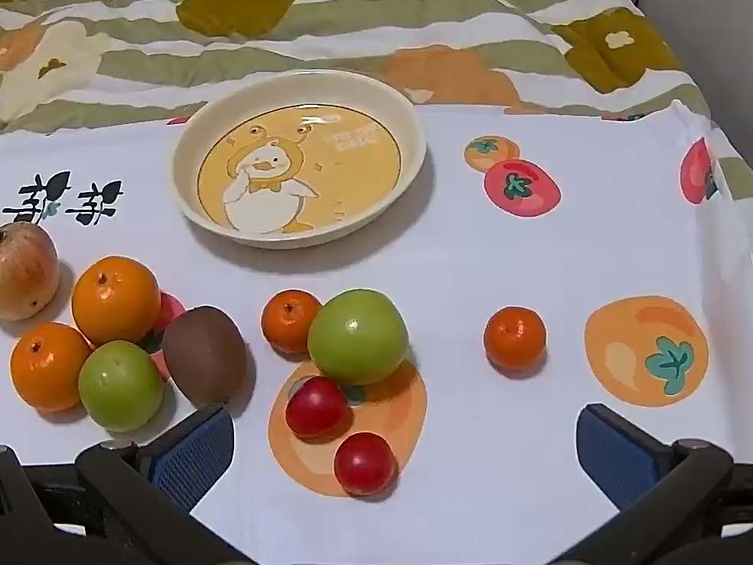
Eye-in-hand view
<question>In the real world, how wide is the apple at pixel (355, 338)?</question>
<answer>2.1 inches</answer>
